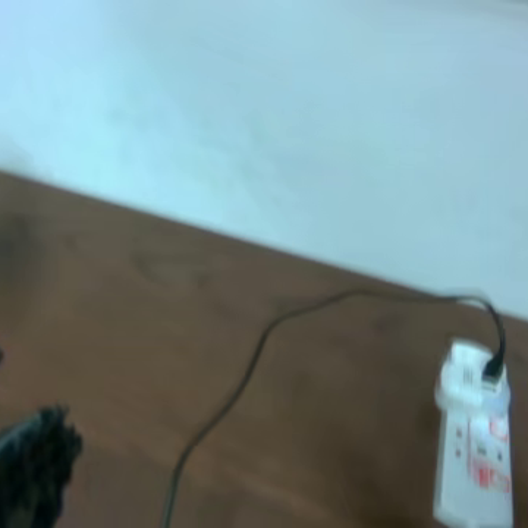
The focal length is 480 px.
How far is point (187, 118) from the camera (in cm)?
61.6
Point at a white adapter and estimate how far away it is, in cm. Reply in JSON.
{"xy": [473, 478], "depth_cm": 42.6}
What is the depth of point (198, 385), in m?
0.50
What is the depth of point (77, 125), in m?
0.68
